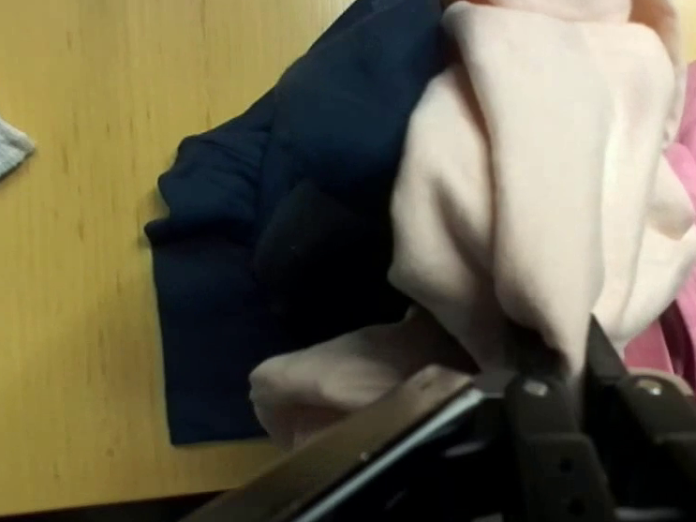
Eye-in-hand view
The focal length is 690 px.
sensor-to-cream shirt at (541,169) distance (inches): 5.8
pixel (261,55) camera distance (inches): 17.0
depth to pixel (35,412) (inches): 17.2
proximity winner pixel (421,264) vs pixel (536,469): pixel (536,469)
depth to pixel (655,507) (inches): 3.9
